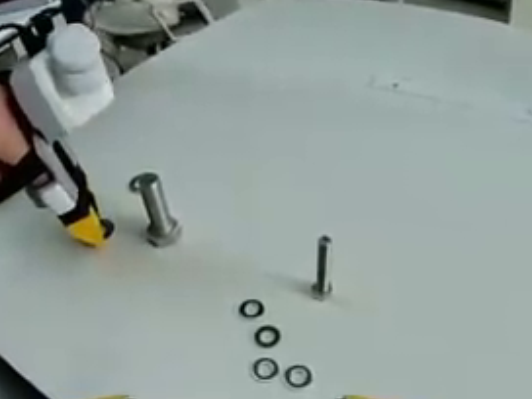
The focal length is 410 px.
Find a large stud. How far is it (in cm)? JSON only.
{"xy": [153, 210], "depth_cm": 36.9}
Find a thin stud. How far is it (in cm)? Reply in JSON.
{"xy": [321, 266], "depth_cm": 29.8}
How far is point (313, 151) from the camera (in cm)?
46.7
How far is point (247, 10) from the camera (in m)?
0.993
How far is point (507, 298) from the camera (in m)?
0.277
